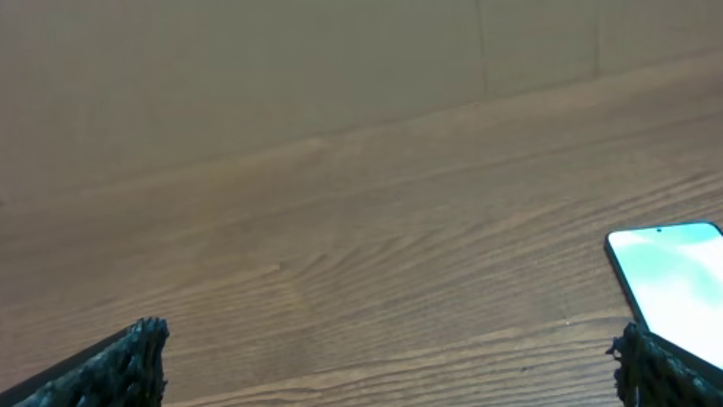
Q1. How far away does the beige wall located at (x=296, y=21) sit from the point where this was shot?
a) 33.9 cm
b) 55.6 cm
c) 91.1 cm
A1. b)

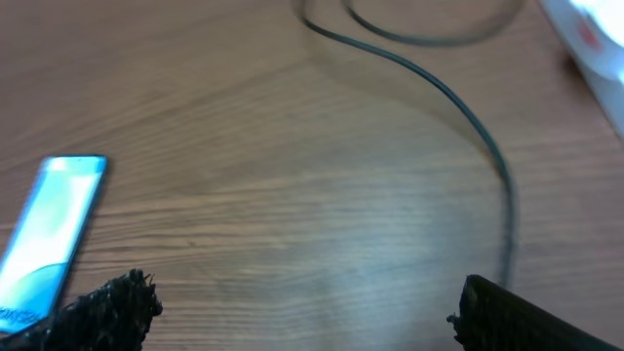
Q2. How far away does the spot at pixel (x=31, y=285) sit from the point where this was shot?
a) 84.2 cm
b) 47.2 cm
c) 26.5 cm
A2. c)

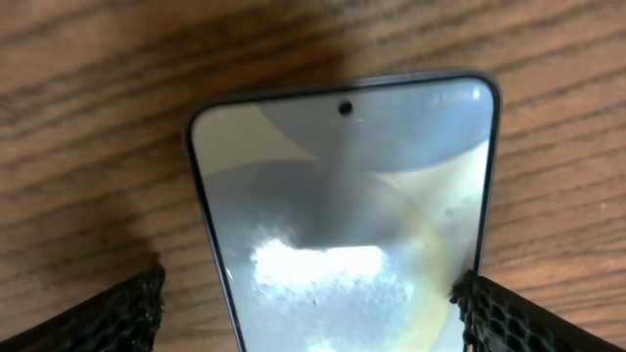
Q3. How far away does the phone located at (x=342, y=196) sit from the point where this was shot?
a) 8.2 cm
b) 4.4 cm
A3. a)

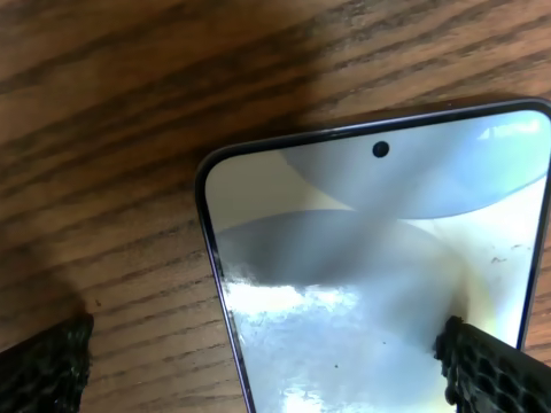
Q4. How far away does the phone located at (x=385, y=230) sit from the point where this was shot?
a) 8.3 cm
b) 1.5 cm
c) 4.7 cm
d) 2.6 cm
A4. a)

